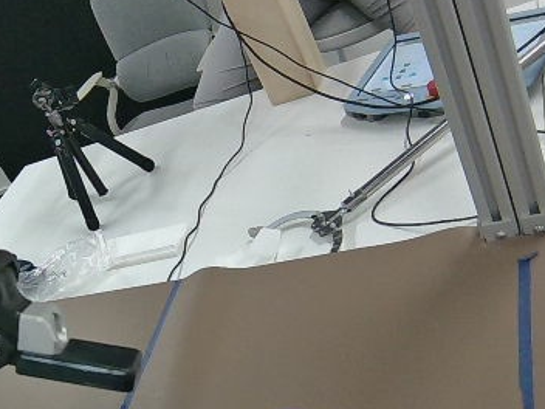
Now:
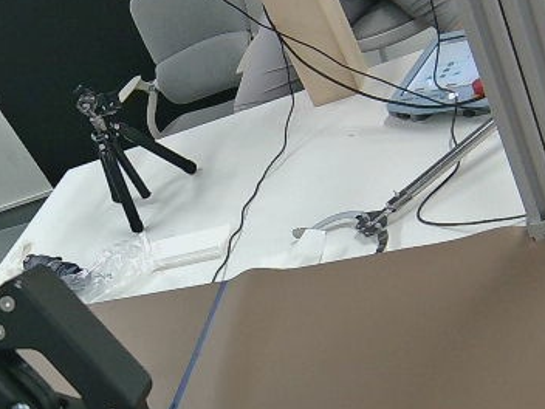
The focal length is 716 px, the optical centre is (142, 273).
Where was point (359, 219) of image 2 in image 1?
[315, 218]
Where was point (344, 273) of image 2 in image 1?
[298, 273]
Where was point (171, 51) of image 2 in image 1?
[132, 49]
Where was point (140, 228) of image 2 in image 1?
[95, 226]
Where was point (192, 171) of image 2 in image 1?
[150, 168]
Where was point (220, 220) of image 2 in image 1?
[177, 219]
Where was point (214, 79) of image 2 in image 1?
[174, 77]
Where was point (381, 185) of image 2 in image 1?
[337, 184]
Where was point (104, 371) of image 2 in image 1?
moved
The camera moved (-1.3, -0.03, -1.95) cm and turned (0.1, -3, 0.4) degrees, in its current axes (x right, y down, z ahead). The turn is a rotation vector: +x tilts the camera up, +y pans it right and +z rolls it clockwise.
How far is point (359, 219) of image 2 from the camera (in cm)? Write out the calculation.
Match in image 1: (315, 218)
Lens distortion: small
Without the rotation = (315, 218) rotated by (-0.1, 3, -0.4) degrees = (355, 217)
Parallax in x = 355 - 359 = -4 px, too small to triangulate
Depth by eye: about 103.8 cm
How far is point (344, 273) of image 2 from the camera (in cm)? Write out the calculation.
Match in image 1: (298, 273)
Lens distortion: small
Without the rotation = (298, 273) rotated by (-0.1, 3, -0.4) degrees = (338, 273)
Parallax in x = 338 - 344 = -6 px, too small to triangulate
Depth by eye: about 81.8 cm
